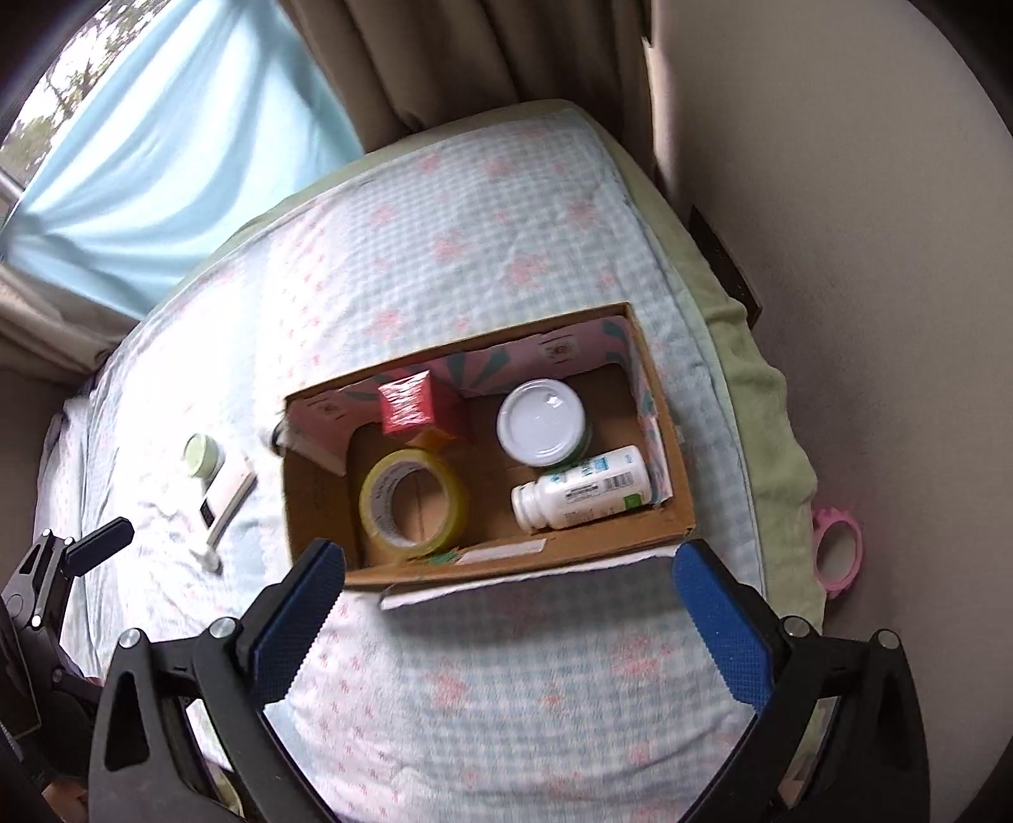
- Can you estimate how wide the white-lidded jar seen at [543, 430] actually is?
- Close to 0.071 m.
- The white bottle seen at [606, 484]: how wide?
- Around 0.044 m across.
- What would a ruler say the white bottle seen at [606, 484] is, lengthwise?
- 0.109 m end to end.
